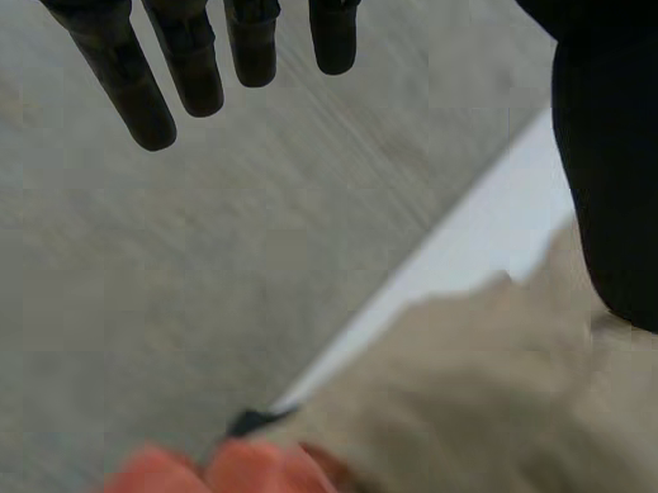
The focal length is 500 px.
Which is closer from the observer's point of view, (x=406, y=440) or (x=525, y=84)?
(x=406, y=440)

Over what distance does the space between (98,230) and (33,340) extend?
0.393 ft

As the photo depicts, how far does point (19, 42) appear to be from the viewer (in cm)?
47.5

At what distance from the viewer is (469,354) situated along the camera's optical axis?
256mm

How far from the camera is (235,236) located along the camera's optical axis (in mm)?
540

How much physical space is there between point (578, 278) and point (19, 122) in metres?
0.492

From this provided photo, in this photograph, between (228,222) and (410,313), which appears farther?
(228,222)

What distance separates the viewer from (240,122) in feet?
1.775

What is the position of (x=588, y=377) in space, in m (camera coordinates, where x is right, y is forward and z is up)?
(0.100, 0.186, -0.050)

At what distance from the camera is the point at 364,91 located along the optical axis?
0.588 metres

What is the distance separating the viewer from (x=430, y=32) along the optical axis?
61.6cm

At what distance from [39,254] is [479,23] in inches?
22.78

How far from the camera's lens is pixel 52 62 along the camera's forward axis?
0.484 meters

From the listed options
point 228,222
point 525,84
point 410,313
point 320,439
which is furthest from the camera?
point 525,84

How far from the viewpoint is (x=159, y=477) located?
27.8cm

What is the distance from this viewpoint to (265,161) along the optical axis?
55.0 cm

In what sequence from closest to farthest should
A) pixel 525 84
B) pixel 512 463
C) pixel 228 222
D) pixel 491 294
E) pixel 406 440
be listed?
pixel 512 463 < pixel 406 440 < pixel 491 294 < pixel 228 222 < pixel 525 84

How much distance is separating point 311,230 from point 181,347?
0.616 ft

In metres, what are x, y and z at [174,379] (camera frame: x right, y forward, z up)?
(-0.160, 0.520, -0.138)

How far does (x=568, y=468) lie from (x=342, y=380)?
20.1cm

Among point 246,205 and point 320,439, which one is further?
point 246,205

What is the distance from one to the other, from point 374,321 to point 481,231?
5.86 inches

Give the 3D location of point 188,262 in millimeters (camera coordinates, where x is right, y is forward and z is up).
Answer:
(-146, 524, -17)
